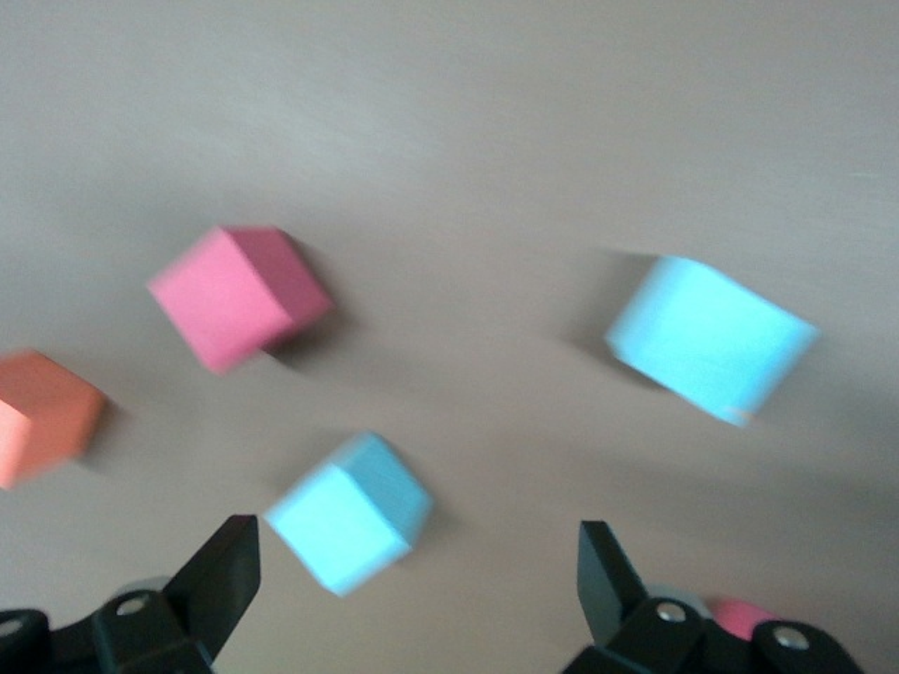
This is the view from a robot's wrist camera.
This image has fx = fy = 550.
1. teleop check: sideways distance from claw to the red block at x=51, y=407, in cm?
25.8 centimeters to the left.
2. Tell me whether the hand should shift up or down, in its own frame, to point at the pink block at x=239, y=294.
Up.
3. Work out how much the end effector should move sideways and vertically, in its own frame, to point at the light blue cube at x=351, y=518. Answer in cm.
4.8 centimeters to the left and 5.1 centimeters down.
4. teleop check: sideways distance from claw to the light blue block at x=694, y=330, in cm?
12.6 centimeters to the right.
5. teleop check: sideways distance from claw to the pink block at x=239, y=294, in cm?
10.5 centimeters to the left.
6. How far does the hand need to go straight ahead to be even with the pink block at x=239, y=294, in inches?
5.3 inches.
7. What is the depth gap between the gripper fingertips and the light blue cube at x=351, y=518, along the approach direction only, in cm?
14.3 centimeters.
